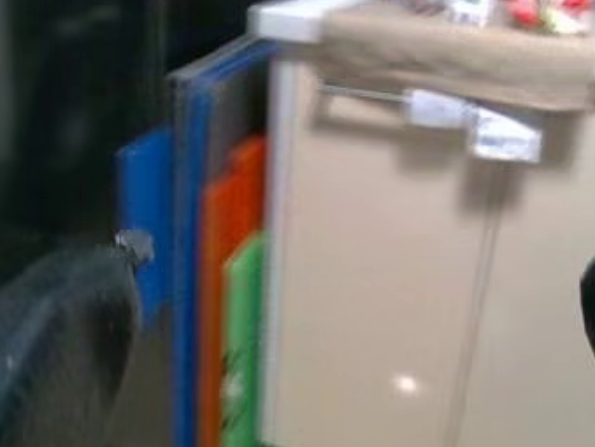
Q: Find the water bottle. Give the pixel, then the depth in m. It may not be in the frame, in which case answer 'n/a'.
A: n/a
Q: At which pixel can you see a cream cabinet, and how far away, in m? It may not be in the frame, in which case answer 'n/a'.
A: 443,309, 0.949 m
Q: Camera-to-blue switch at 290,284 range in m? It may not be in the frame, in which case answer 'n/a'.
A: n/a
